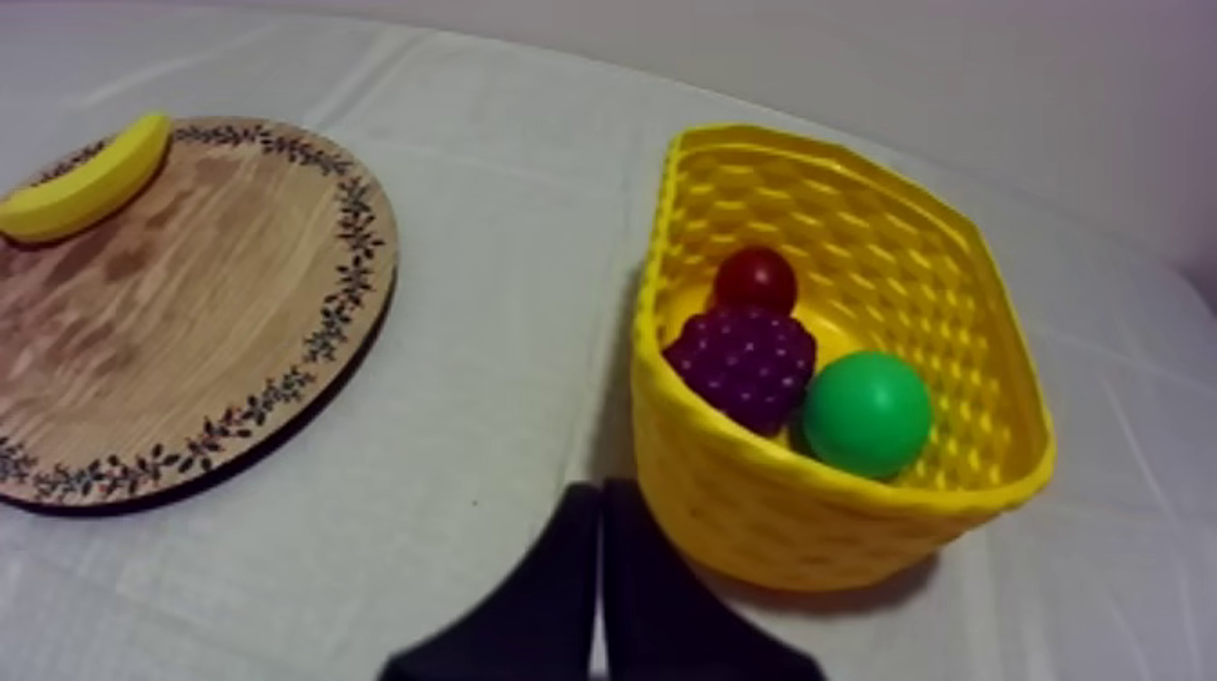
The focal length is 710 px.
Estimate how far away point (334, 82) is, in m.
0.504
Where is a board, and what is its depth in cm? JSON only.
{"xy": [182, 326], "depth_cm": 31.1}
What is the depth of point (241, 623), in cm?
22.9
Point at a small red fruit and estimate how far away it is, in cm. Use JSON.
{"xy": [756, 276], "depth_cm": 37.5}
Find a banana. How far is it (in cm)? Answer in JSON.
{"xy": [87, 180], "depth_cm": 32.4}
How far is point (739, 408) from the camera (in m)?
0.316
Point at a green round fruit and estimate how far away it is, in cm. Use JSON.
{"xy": [868, 412], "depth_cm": 31.3}
